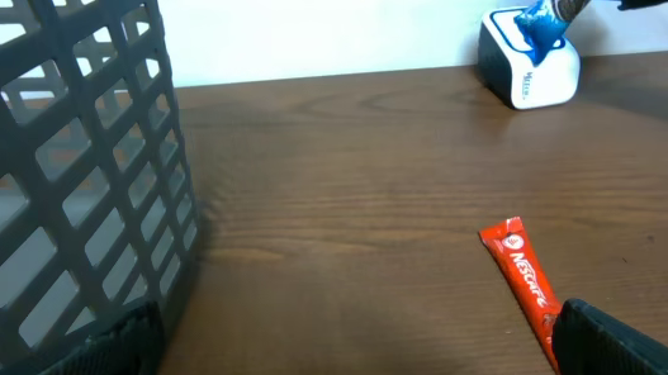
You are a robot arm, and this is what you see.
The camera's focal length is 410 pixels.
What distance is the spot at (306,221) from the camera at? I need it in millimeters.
358
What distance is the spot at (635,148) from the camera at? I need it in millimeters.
408
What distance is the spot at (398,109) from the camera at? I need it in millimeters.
501
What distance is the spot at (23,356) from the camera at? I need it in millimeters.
144
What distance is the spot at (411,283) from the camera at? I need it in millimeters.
299
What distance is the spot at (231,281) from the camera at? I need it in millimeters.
312
